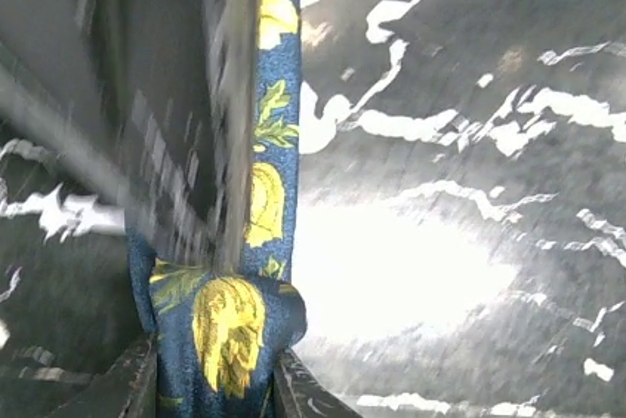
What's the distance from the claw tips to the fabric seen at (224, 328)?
Around 3.2 centimeters

